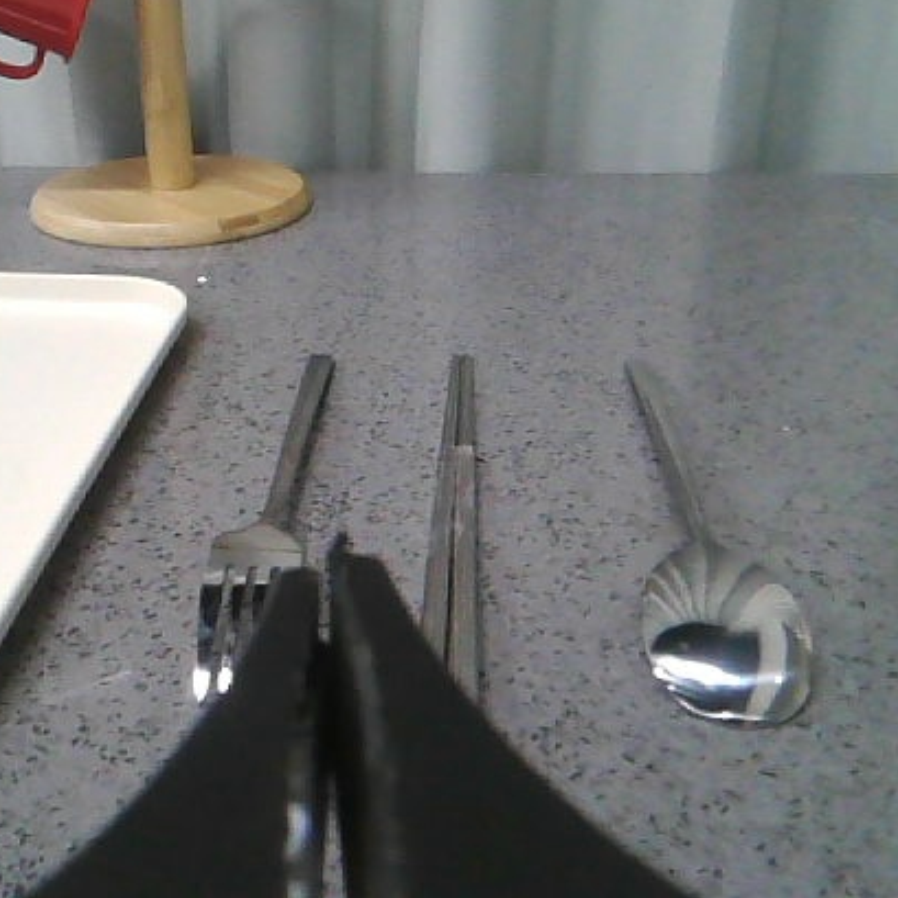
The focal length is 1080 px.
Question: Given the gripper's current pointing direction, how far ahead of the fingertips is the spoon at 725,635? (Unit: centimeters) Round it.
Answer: About 11 centimeters

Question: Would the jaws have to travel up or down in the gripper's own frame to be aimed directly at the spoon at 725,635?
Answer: Down

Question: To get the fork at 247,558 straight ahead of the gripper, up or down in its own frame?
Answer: Down

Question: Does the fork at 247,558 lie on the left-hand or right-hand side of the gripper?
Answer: Left

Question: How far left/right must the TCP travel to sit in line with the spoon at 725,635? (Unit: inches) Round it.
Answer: Right 4 inches

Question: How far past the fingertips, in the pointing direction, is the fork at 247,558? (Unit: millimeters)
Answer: About 129 millimeters

